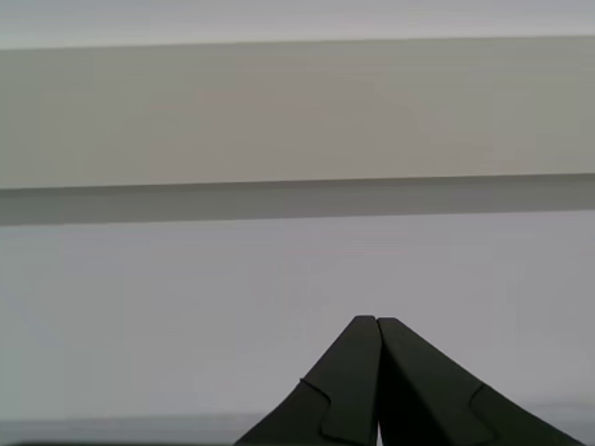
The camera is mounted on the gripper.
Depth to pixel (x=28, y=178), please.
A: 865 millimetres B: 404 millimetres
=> B: 404 millimetres
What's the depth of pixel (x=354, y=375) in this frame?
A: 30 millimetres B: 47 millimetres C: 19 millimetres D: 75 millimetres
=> D: 75 millimetres
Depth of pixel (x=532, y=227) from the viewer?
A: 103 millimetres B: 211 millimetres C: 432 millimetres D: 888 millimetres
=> C: 432 millimetres
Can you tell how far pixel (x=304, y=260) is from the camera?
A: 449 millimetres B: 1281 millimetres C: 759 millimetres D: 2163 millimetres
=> A: 449 millimetres
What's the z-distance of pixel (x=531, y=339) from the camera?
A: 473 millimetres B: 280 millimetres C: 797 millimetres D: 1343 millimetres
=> A: 473 millimetres
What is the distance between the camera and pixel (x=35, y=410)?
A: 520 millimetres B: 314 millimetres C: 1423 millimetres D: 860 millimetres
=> A: 520 millimetres
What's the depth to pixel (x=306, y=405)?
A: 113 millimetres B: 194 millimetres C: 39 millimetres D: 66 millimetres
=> D: 66 millimetres
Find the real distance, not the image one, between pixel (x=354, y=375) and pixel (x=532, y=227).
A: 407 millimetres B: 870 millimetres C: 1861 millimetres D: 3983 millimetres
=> A: 407 millimetres
